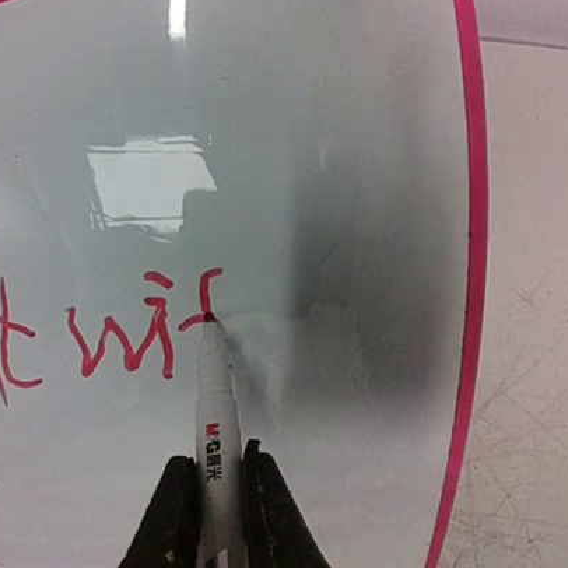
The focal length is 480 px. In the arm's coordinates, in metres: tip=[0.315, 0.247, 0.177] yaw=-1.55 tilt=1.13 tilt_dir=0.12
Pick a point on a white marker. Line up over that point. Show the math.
White marker: pixel (223, 550)
Where the gripper would land: (291, 518)
Gap right in the picture ≈ 0.005 m, ignoring height (the point only appears left of the landing spot because of the viewpoint)
Gap up in the picture ≈ -0.017 m
Picture right, in the arm's axes = (cos(yaw), sin(yaw)) = (cos(-1.55), sin(-1.55)) = (0.021, -1.000)
Picture up, in the arm's axes = (-sin(yaw), cos(yaw)) = (1.000, 0.021)
Move = gap right × picture right + gap up × picture up = 0.005 × (0.021, -1.000) + (-0.017) × (1.000, 0.021) = (-0.017, -0.005) m
Target = tip + move = (0.315, 0.247) + (-0.017, -0.005) = (0.298, 0.242) m
Distance to move = √((-0.017)² + (-0.005)²) = 0.018 m
Already lined up (within 0.02 m)? 0.018 < 0.02, so yes
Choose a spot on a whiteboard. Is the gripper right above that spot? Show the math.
Whiteboard: pixel (111, 147)
Where the gripper would land: (291, 518)
Gap right in the picture ≈ -0.029 m
Gap up in the picture ≈ 0.084 m
Picture right, in the arm's axes = (cos(yaw), sin(yaw)) = (cos(-1.55), sin(-1.55)) = (0.021, -1.000)
Picture up, in the arm's axes = (-sin(yaw), cos(yaw)) = (1.000, 0.021)
Move = gap right × picture right + gap up × picture up = -0.029 × (0.021, -1.000) + 0.084 × (1.000, 0.021) = (0.083, 0.031) m
Target = tip + move = (0.315, 0.247) + (0.083, 0.031) = (0.398, 0.278) m
Distance to move = √(0.083² + 0.031²) = 0.089 m
Lined up (within 0.02 m)? 0.089 ≥ 0.02, so no
